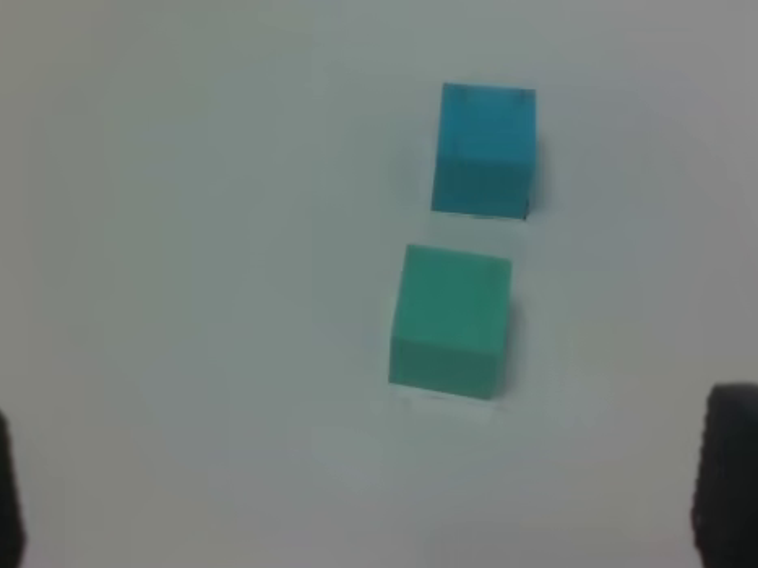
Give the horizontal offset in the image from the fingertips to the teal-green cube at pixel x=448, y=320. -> 0.05 metres right, roughly.
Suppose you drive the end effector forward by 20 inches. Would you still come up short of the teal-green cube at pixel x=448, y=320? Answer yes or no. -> no
